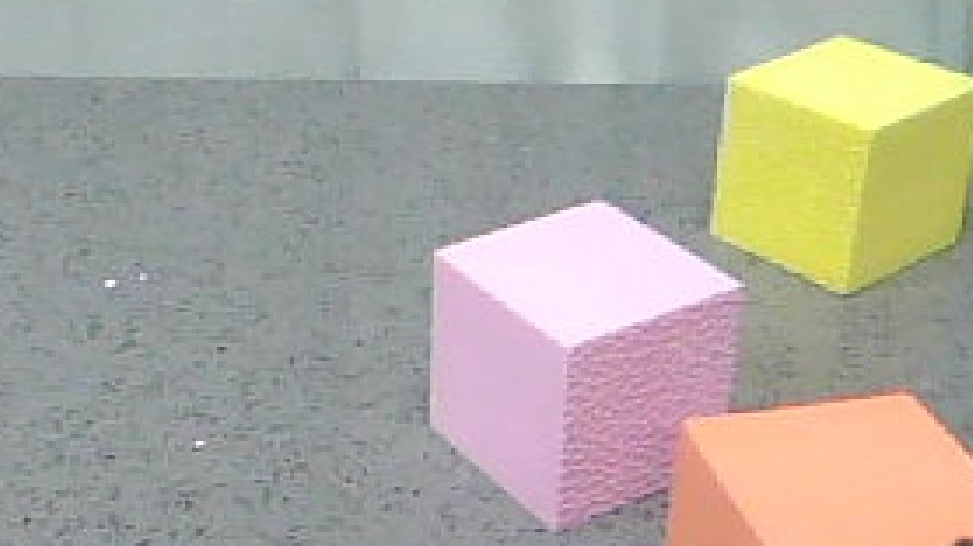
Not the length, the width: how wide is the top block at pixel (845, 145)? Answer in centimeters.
roughly 8.4 cm
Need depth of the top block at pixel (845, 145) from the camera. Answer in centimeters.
55.1 cm.
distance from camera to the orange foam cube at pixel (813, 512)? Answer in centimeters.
Approximately 37.0 cm.
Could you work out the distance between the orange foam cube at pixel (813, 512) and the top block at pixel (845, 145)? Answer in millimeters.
Looks like 216 mm.
